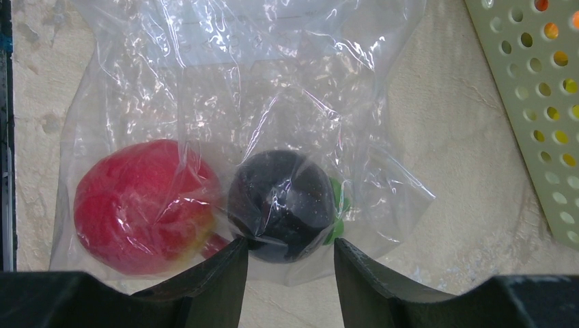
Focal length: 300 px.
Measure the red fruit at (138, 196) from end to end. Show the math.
True size ≈ 6.3 cm
Edges: (110, 155), (180, 255)
Size in pixels = √((180 − 110)² + (255 − 155)²) = 122 px
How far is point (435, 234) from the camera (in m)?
0.216
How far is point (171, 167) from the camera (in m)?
0.150
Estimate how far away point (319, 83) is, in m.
0.197
